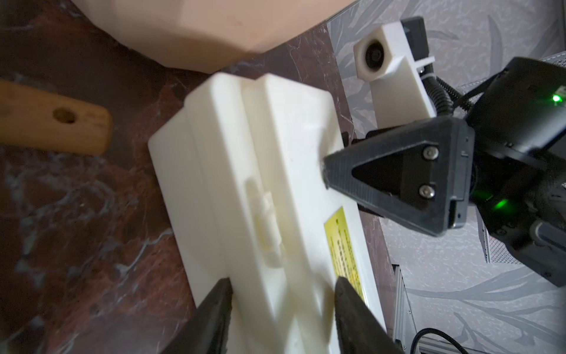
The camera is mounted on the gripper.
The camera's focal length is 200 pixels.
[INFO] hand move to the wooden handle at (46, 121) (m): 0.09 left, 0.07 up, 0.01 forward
